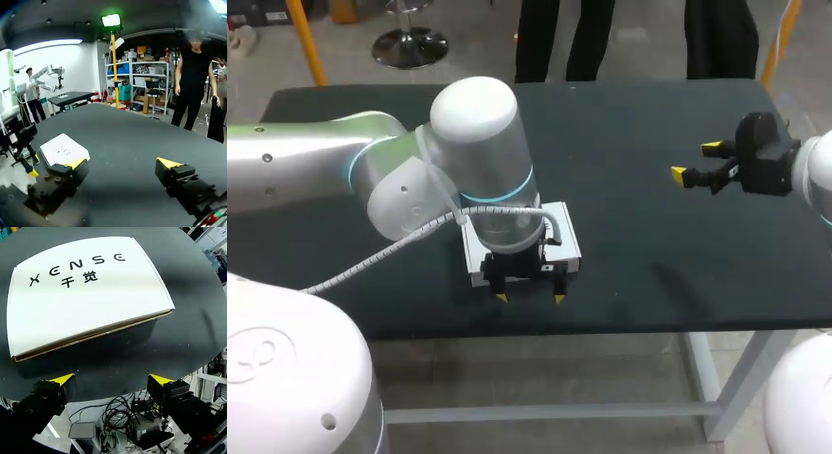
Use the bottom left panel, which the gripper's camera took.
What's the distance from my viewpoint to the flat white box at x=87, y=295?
87 millimetres

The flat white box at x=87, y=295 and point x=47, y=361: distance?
99 millimetres

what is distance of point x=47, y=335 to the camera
79 millimetres

